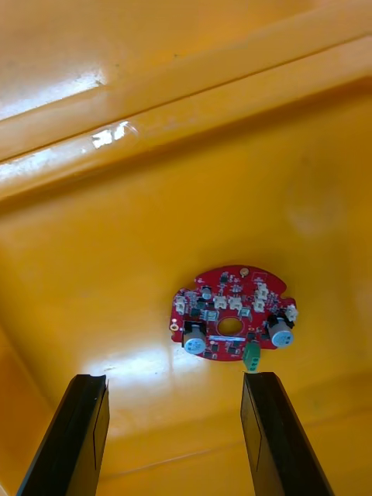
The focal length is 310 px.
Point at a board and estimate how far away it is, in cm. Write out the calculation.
Position in the image: (230, 315)
Opposite edges: (174, 298), (292, 329)
Span in pixels = √((292 - 174)² + (329 - 298)²) = 122 px
Real span ≈ 8.8 cm
Distance from the camera = focal length × real span / span in pixels = 310 × 8.8 / 122 = 22.4 cm
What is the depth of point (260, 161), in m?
0.202
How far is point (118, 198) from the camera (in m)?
0.206
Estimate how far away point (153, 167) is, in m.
0.200
